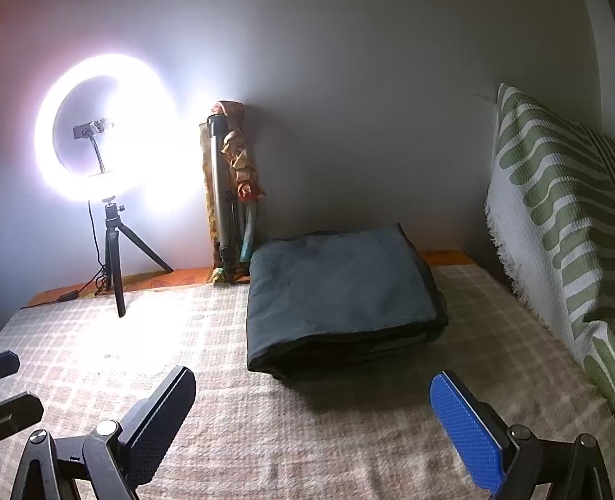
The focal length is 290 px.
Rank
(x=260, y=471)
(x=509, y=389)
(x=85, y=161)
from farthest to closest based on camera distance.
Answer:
(x=85, y=161) → (x=509, y=389) → (x=260, y=471)

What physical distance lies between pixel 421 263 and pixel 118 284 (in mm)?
491

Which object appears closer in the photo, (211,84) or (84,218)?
(211,84)

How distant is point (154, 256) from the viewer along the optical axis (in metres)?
0.531

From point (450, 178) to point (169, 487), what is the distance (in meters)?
0.685

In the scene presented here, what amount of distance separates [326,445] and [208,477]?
11.9 centimetres

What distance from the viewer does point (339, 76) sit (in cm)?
44.7

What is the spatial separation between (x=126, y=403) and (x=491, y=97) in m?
0.843

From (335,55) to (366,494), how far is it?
615 millimetres

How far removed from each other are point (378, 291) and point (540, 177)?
16.20 inches

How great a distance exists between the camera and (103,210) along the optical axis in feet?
1.598

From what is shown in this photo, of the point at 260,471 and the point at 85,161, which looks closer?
the point at 260,471

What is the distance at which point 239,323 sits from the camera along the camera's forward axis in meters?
0.405

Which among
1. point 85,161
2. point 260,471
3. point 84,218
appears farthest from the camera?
point 84,218

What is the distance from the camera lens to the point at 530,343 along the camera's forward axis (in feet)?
1.059

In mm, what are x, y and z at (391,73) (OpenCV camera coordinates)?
(154, -336, 448)

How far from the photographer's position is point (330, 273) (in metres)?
0.390

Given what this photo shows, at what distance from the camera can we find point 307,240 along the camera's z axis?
49.0cm

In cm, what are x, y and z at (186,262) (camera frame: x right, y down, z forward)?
(-25.5, 2.2, 56.8)

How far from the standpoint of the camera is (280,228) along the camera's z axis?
56.2 cm

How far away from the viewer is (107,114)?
0.410 meters

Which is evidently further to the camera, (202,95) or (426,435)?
(202,95)

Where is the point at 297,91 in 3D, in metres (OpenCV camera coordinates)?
(-0.017, -0.282, 0.454)
